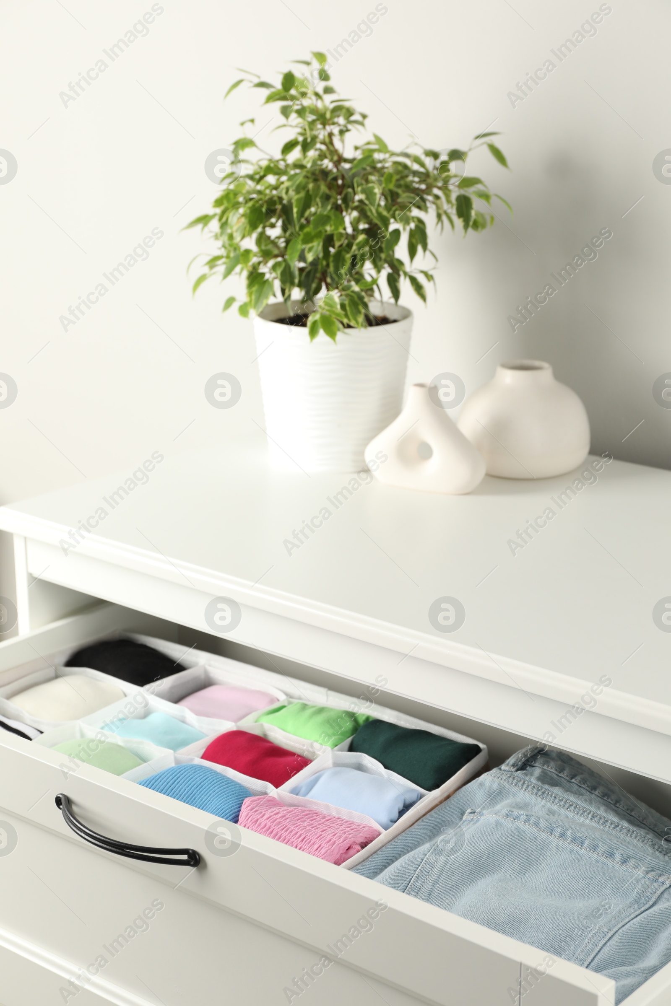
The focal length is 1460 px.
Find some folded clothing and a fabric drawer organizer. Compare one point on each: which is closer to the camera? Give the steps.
Folded clothing: at (307, 829), depth ≈ 109.5 cm
Fabric drawer organizer: at (210, 729), depth ≈ 125.3 cm
Comparison: 109.5 < 125.3
Answer: folded clothing
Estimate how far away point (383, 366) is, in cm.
129.4
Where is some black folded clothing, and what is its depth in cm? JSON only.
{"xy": [126, 661], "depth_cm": 134.6}
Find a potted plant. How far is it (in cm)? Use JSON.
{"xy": [333, 264], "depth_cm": 124.5}
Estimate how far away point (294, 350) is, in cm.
128.1
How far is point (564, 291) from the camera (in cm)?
135.1
